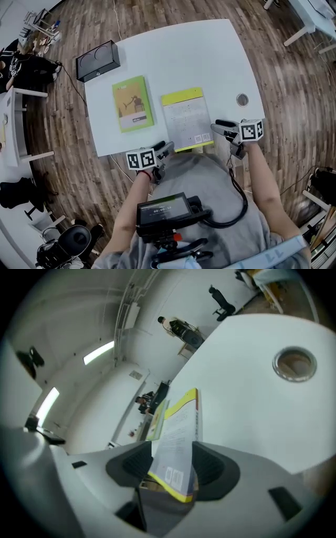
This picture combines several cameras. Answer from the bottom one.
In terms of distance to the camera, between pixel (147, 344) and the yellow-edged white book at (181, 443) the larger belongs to pixel (147, 344).
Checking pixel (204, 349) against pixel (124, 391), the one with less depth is pixel (204, 349).
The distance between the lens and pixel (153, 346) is 296 cm.
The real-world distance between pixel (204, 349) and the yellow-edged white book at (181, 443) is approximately 43 cm.
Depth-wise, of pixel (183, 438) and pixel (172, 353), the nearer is pixel (183, 438).
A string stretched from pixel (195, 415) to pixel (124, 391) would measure 345 cm.
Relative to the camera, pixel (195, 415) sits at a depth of 19 cm.
